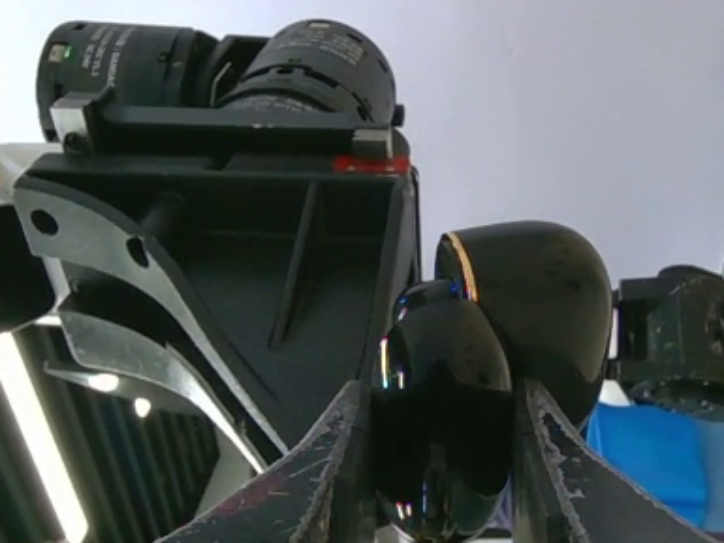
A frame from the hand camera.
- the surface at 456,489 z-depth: 12 centimeters
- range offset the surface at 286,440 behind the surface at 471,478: 3 centimeters
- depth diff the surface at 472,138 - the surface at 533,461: 68 centimeters
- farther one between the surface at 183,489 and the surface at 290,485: the surface at 183,489
